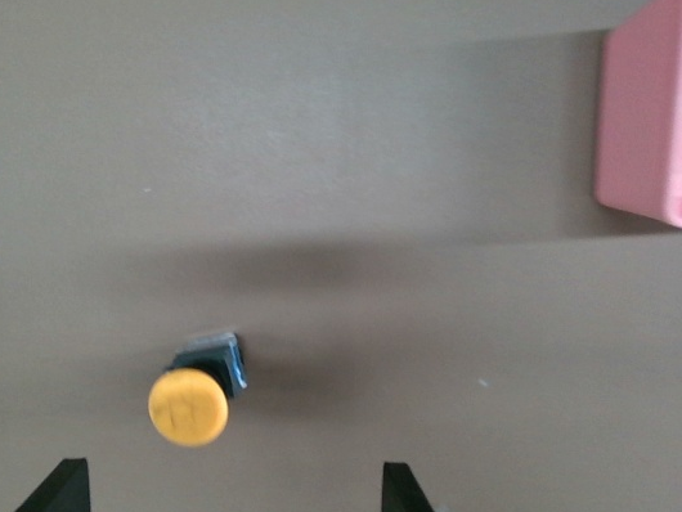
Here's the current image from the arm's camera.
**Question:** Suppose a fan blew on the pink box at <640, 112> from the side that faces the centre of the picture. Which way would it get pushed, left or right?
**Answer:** Right

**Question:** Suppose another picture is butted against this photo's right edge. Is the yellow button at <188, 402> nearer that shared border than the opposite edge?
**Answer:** No

